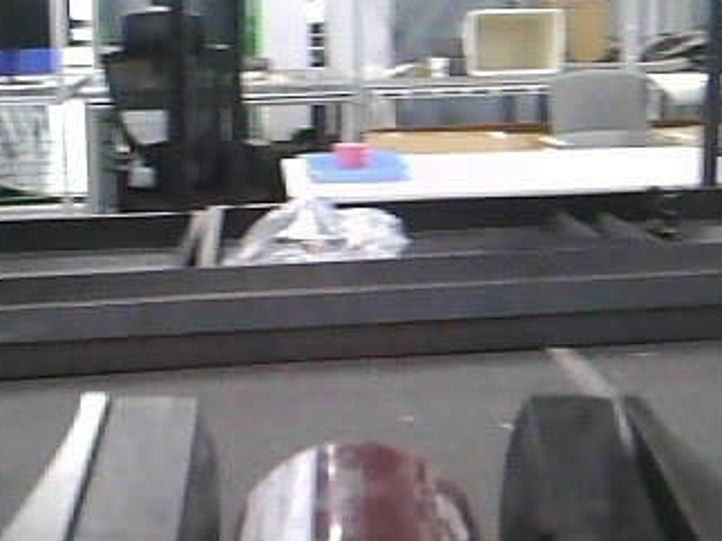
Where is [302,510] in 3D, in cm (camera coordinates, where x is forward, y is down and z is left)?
(10.1, 2.1, 0.5)

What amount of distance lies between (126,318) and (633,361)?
509mm

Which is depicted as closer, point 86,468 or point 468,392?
point 86,468

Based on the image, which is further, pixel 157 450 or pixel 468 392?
pixel 468 392

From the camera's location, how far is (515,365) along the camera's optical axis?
3.700 feet

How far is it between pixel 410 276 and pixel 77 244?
739 millimetres

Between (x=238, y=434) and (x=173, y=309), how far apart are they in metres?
0.224

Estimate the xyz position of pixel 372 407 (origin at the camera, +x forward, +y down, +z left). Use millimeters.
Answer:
(1011, 123, -10)

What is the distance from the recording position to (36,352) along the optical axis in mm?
1108

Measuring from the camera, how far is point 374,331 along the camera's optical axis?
1.134m

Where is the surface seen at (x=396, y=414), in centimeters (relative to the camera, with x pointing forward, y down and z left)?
(99.9, 12.8, -3.1)

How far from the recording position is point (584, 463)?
4.06 inches

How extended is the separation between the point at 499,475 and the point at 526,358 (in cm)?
36.5

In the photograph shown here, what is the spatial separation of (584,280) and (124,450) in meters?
1.064

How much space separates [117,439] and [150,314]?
101.5cm

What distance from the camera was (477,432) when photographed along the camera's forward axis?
92.1 cm

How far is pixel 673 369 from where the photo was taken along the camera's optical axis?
1.101m

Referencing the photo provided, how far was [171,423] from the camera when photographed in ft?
0.342

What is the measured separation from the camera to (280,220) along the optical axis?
1740mm

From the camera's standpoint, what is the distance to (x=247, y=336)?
3.691 ft
